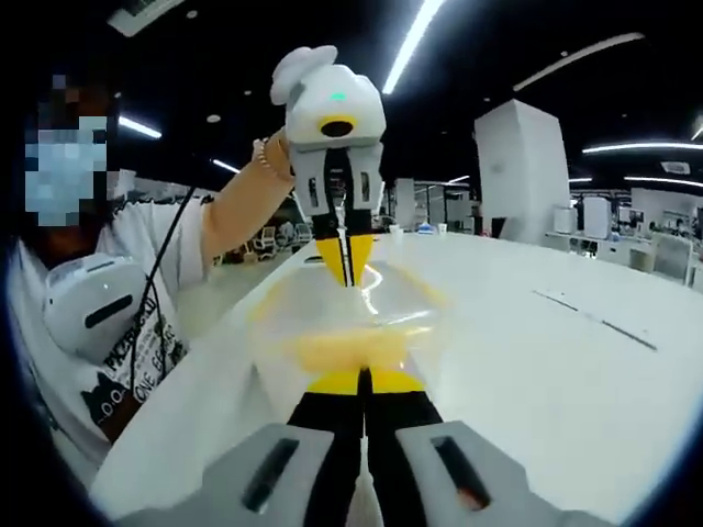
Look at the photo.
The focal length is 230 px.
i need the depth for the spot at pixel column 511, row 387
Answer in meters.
About 0.156 meters
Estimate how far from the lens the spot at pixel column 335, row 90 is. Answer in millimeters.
About 119 millimeters
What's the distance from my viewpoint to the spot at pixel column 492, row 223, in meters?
About 2.676 meters
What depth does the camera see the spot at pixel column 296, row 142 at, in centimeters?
About 15.6 centimeters
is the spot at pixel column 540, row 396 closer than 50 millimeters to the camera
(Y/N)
N
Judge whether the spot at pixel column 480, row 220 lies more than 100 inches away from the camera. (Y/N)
Y
